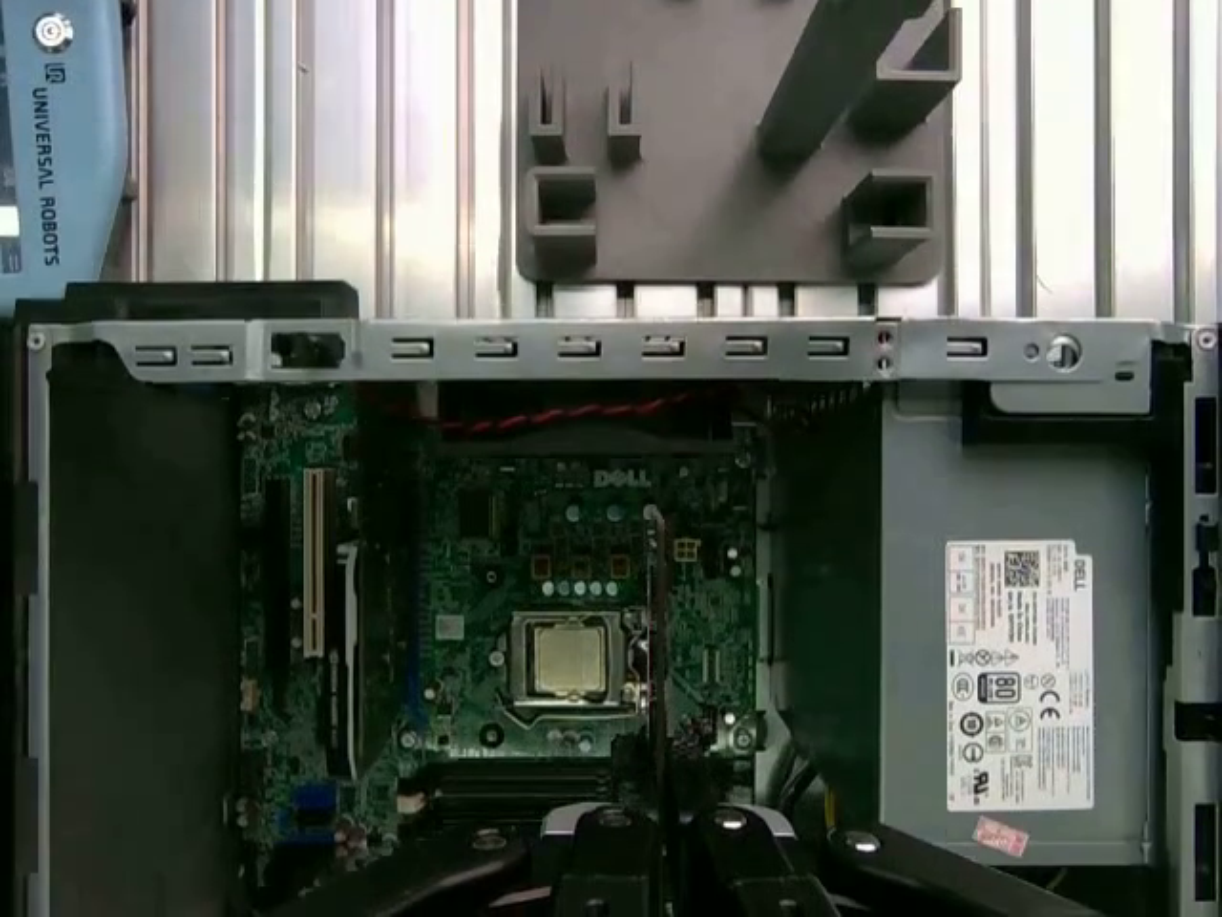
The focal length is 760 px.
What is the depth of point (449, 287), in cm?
36.8
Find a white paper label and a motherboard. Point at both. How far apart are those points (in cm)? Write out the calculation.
White paper label: pixel (1020, 610), depth ≈ 21.5 cm
Motherboard: pixel (468, 639), depth ≈ 35.6 cm
Gap across the image ≈ 18.8 cm
Depth gap = 35.6 - 21.5 = 14.1 cm
Total distance = sqrt(gap across the image^2 + depth gap^2) = sqrt(18.8^2 + 14.1^2) = 23.5 cm
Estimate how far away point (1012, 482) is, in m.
0.215
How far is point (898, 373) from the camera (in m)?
0.202
